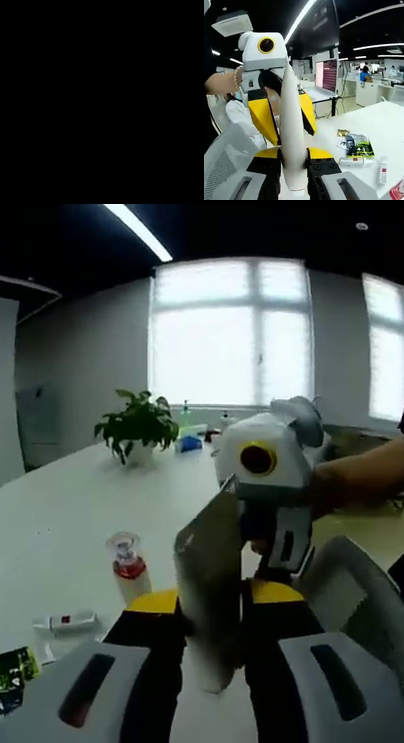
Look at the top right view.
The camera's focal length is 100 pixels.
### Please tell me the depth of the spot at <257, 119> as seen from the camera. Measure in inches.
It's roughly 3.7 inches from the lens.

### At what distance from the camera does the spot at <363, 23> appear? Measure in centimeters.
237.0 centimeters.

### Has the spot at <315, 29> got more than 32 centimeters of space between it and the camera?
yes

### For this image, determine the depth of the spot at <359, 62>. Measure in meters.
4.831 meters, roughly.

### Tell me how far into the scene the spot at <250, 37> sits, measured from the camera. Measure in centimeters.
About 12.4 centimeters from the camera.

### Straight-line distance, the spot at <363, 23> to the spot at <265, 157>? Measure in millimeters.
The distance is about 4099 millimeters.

